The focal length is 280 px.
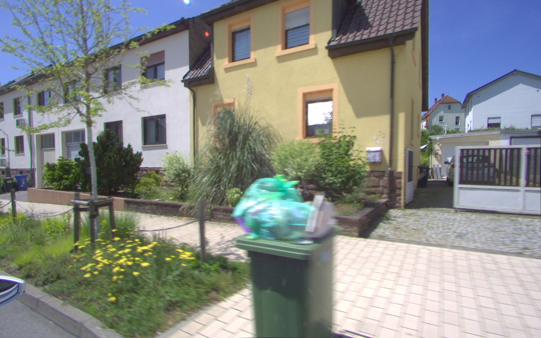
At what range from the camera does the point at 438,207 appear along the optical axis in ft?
25.8

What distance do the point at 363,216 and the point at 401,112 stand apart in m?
3.56

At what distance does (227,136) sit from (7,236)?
207 inches

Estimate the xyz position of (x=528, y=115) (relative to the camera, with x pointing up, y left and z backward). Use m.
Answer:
(7.26, -33.35, -35.79)

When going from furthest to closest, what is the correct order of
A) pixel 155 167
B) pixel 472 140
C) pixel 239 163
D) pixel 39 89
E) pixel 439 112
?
pixel 439 112, pixel 472 140, pixel 155 167, pixel 239 163, pixel 39 89

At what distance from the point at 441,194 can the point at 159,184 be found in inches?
433

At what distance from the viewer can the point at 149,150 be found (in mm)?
13117

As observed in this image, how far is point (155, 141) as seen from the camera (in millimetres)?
13373

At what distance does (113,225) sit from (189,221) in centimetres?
263

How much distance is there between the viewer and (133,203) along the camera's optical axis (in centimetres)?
896

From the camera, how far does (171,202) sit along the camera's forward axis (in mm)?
8141

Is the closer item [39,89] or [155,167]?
[39,89]

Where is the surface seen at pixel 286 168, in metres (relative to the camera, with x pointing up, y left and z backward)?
(0.13, -0.39, -6.85)

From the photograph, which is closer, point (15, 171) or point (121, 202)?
point (121, 202)

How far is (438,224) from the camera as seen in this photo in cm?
603

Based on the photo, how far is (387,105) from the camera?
768 cm

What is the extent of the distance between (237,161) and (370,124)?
3.94 meters

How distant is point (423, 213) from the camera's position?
703cm

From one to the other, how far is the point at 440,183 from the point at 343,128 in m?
9.75

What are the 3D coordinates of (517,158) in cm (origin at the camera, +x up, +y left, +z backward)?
(35, -568, -638)

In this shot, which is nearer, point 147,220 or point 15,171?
point 147,220

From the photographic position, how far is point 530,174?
626 cm

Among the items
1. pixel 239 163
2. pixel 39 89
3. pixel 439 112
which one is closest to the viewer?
pixel 39 89
